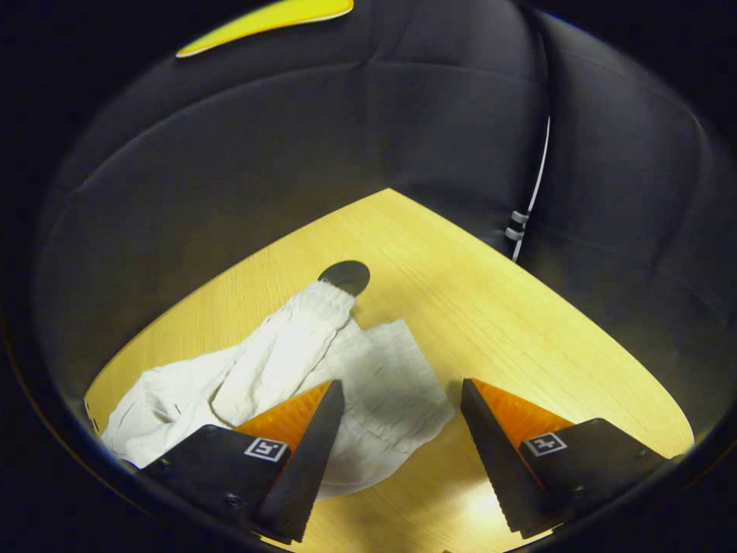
Q1. Are the camera and the spot at pixel (374, 213) more than 20 centimeters apart? Return a boolean.
A1. True

Q2. I'd like to know which is nearer the camera: the spot at pixel (507, 136) or the elastic waist seen at (396, 376). Tell me briefly.
A2. The closer one is the elastic waist seen at (396, 376).

Q3. Would the spot at pixel (454, 237) be farther from the viewpoint than the spot at pixel (465, 431)? Return a boolean.
A3. True

Q4. How far away does the spot at pixel (517, 126) sit from the point where this was shot? Roughly is fine. Tell me briefly.
A4. I'd estimate 28 centimeters.

